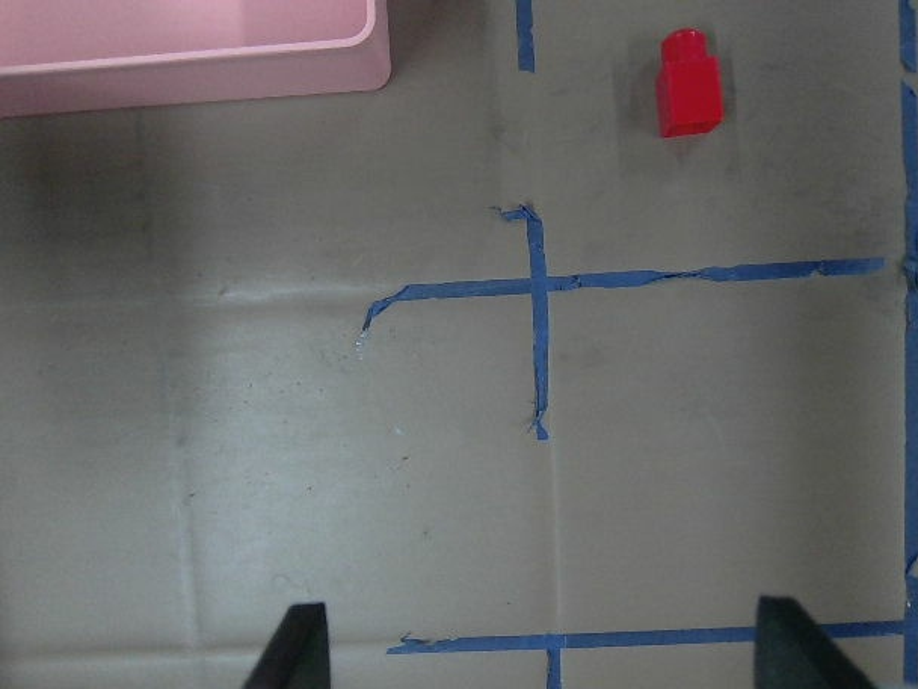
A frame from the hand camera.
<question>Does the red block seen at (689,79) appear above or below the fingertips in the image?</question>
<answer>above</answer>
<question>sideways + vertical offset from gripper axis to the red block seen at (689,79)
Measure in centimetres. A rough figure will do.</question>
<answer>right by 11, then up by 19</answer>
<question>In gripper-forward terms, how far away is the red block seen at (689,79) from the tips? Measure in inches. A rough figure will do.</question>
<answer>11</answer>
